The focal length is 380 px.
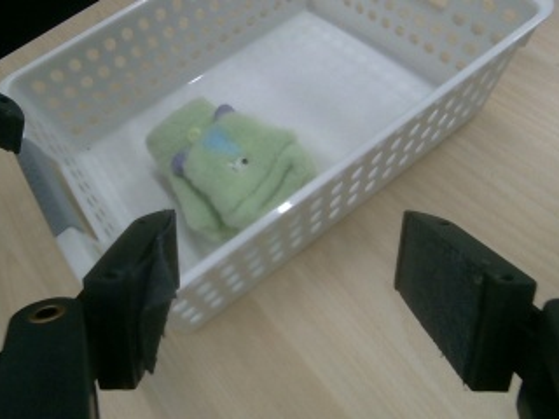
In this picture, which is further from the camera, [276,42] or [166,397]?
[276,42]

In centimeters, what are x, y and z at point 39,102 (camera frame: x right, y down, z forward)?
(-17.6, -7.9, 26.5)

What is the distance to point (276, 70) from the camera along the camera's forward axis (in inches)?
13.21

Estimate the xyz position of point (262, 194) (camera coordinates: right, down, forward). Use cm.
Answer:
(-1.0, -0.9, 22.4)

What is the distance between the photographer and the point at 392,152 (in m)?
0.220

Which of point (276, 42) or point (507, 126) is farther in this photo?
point (276, 42)

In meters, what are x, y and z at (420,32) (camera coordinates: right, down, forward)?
(0.106, -0.134, 0.293)

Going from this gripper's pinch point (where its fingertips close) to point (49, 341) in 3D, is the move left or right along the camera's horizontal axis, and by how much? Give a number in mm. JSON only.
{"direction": "left", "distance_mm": 37}

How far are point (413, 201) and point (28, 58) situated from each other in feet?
1.352

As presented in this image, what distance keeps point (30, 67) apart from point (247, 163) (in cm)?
16.6

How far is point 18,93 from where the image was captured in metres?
0.250

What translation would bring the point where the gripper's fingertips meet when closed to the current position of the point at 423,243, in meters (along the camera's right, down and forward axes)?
(0.033, 0.002, -0.021)

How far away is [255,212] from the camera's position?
22.0 centimetres

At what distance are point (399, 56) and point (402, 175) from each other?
116 mm

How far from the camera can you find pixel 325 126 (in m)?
0.301

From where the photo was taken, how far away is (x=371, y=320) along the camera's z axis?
0.229 m

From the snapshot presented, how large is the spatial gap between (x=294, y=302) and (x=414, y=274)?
151 millimetres

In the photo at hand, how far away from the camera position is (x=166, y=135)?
0.266m

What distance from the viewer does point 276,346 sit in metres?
0.227

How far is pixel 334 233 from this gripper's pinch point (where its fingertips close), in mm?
149

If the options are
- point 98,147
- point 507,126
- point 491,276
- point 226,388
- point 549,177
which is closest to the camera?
point 491,276

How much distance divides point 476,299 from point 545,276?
0.197 metres

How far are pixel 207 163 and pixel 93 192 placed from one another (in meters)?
0.103

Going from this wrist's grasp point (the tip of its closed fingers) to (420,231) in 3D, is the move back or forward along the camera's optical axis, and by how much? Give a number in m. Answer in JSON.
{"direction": "back", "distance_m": 0.020}

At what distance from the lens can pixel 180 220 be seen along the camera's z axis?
0.274 metres

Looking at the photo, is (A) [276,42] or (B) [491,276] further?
(A) [276,42]

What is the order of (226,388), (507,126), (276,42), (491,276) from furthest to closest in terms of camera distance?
(276,42)
(507,126)
(226,388)
(491,276)
